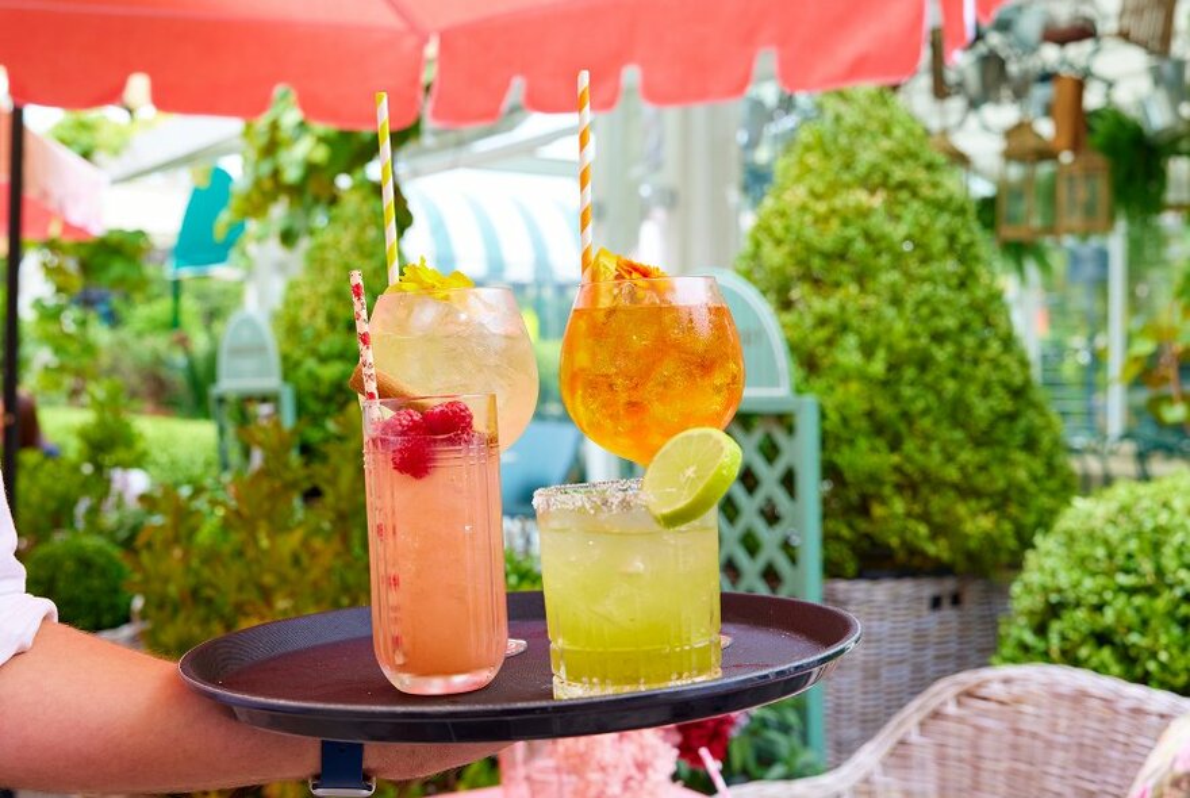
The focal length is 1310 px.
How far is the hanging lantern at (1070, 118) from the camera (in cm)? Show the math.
Edge pixels: (1067, 74), (1070, 152)
Actual span: about 33.5 cm
Span in the image = sqrt((1070 - 1067)^2 + (152 - 74)^2) = 78 px
Distance = focal length * actual span / span in the image = 1310 * 33.5 / 78 = 562.6 cm
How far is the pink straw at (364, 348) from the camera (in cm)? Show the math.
Edge pixels: (355, 269), (374, 409)
Actual span: about 12.1 cm
Span in the image = sqrt((374 - 355)^2 + (409 - 269)^2) = 141 px
Distance = focal length * actual span / span in the image = 1310 * 12.1 / 141 = 112.4 cm
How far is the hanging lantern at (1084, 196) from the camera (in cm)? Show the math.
Edge pixels: (1084, 148), (1084, 234)
Actual span: about 37.6 cm
Span in the image = 234 - 148 = 86 px
Distance = focal length * actual span / span in the image = 1310 * 37.6 / 86 = 572.7 cm
